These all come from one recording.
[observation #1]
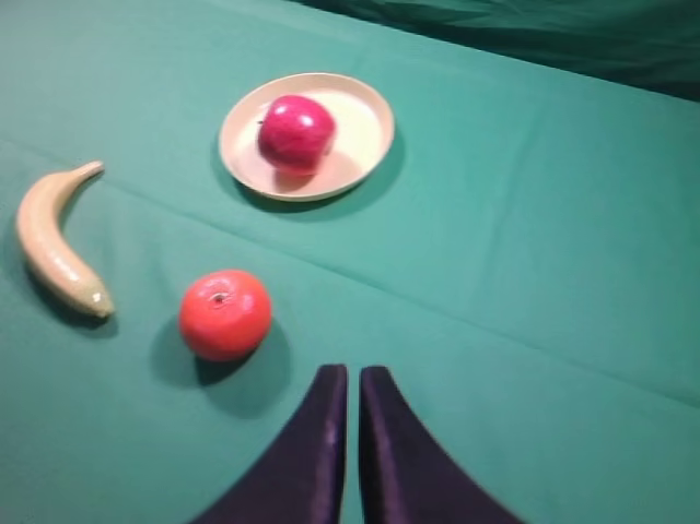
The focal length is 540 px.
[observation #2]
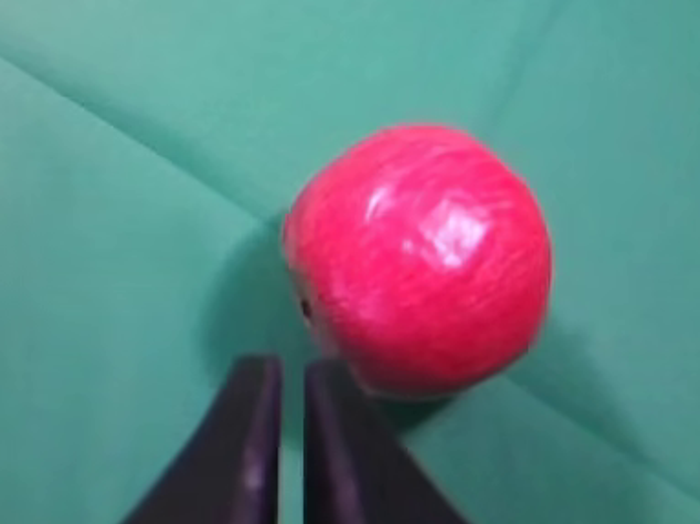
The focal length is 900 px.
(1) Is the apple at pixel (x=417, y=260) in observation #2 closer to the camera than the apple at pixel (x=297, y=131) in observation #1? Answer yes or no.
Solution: yes
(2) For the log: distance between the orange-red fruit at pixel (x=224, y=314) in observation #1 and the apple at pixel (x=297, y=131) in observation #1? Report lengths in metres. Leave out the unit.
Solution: 0.189
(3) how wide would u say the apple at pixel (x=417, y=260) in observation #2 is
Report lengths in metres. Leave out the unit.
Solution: 0.068
